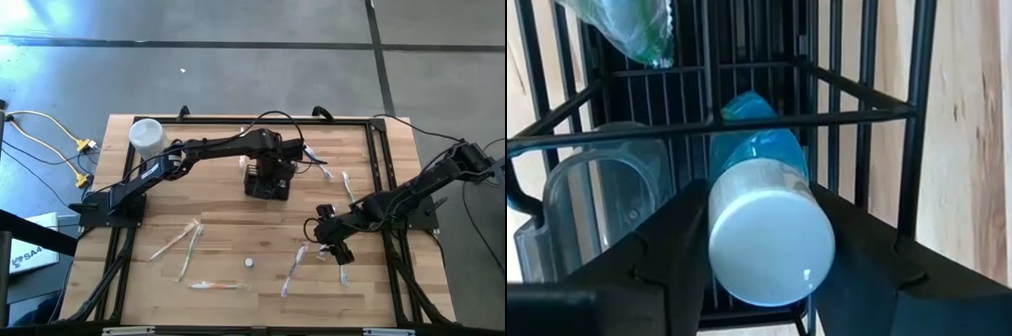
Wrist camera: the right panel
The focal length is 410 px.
[INFO] the white cap at x=768, y=236 from gripper fingertips: 3.4 cm
